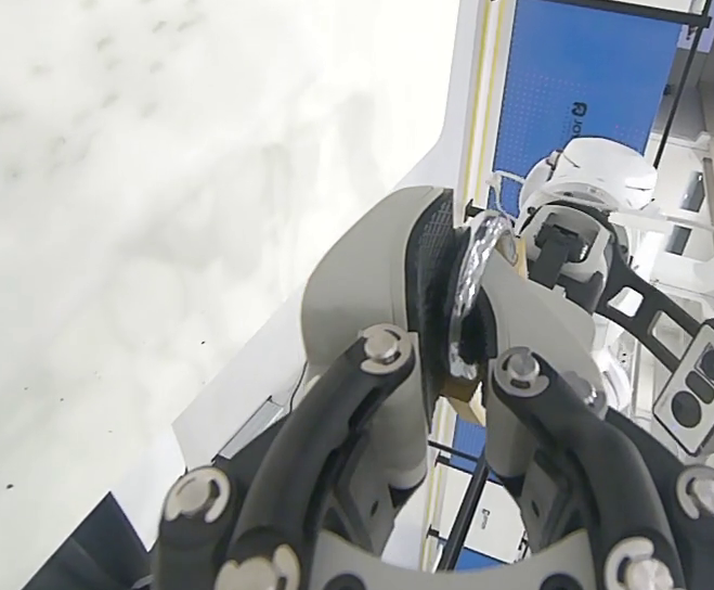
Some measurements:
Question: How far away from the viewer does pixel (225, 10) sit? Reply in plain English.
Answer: The camera depth at pixel (225, 10) is 28.4 centimetres.

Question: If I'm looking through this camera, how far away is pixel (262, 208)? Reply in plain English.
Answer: Pixel (262, 208) is at a depth of 39.4 centimetres.

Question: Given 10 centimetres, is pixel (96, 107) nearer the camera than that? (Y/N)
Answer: N

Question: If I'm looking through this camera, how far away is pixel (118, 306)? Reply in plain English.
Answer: The image puts pixel (118, 306) at a depth of 30.8 centimetres.

